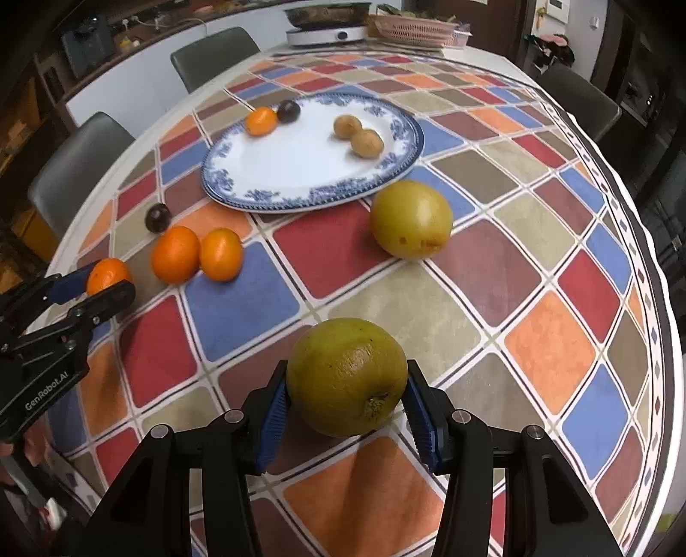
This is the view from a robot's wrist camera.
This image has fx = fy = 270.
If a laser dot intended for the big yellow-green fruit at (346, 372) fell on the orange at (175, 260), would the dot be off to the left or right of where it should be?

Left.

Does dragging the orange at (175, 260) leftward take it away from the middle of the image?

Yes.

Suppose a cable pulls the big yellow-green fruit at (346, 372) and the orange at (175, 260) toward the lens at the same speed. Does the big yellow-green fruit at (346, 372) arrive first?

Yes.

